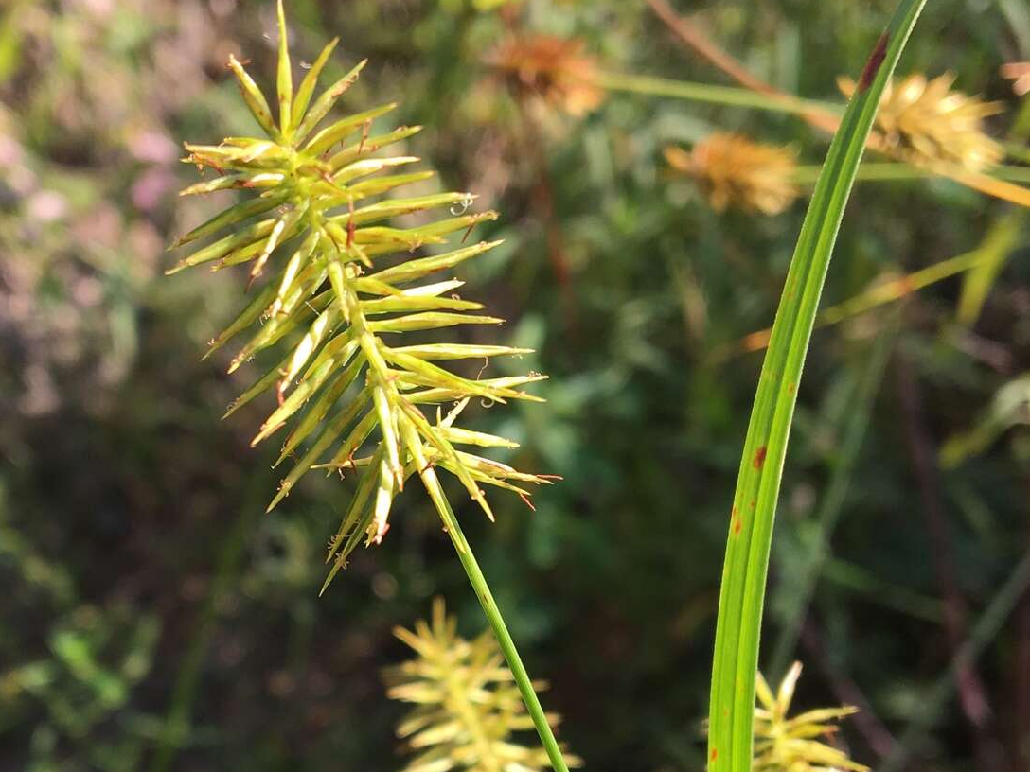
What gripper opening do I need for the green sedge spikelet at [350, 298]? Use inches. Around 0.8 inches.
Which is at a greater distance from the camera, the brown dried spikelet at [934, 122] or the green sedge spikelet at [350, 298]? The brown dried spikelet.
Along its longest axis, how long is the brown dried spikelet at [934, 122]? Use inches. Around 0.8 inches.
